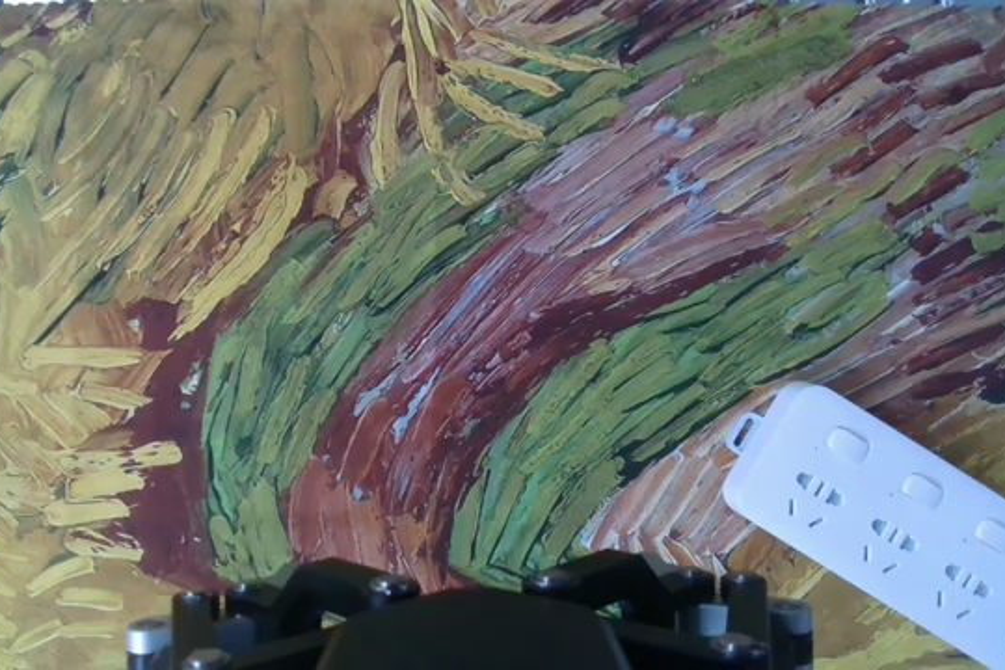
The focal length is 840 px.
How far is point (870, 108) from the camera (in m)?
0.428
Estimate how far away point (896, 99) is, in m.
0.428
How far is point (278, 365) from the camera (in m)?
0.422
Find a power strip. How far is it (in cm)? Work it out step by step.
Pixel: (838, 484)
Edge pixels: (875, 596), (954, 468)
Apparent size = sqrt((954 - 875)**2 + (596 - 468)**2) = 150 px
True size ~ 7.1 cm
Distance from the camera = focal length * true size / apparent size = 840 * 7.1 / 150 = 39.8 cm
